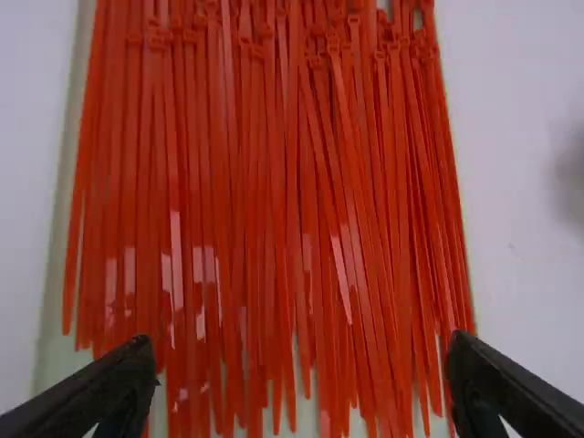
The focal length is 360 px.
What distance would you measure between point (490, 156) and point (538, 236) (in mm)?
74

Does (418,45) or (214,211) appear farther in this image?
(418,45)

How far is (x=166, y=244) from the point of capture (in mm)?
213

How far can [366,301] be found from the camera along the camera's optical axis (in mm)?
226

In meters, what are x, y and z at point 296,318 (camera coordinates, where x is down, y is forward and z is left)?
(0.059, 0.220, 0.002)

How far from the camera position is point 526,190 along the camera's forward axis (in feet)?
0.939

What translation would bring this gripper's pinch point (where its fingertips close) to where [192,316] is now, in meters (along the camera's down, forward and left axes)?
(0.020, 0.113, 0.063)

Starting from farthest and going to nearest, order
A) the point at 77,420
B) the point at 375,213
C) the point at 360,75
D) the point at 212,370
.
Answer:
1. the point at 360,75
2. the point at 375,213
3. the point at 212,370
4. the point at 77,420

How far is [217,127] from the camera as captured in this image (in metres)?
0.230

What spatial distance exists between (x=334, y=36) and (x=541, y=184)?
206mm

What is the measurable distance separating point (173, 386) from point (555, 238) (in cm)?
29.8

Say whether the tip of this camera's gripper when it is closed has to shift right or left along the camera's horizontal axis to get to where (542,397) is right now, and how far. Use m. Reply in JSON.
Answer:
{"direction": "right", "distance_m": 0.041}

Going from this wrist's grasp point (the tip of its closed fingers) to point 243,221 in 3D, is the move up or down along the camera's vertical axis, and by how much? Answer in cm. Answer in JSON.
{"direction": "up", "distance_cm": 3.5}

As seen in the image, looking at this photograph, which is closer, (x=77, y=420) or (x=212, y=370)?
(x=77, y=420)

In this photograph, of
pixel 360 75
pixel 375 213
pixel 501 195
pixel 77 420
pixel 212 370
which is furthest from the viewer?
pixel 501 195

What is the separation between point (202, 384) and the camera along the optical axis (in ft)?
0.663

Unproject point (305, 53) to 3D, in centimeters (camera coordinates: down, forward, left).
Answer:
(-12.2, 25.6, -0.4)

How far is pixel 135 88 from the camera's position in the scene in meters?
0.225

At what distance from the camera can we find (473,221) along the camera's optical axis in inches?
10.59

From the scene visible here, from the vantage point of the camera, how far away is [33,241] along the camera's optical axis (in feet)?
0.648

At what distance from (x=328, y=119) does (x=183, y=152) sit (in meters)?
0.100

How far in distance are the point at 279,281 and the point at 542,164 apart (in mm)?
244

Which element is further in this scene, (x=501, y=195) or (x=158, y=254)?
(x=501, y=195)

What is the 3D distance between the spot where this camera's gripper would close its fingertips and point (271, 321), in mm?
123

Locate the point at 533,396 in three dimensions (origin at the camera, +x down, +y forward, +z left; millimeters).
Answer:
(30, 61, -41)

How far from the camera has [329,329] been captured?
219 millimetres

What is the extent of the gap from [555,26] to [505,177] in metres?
0.175
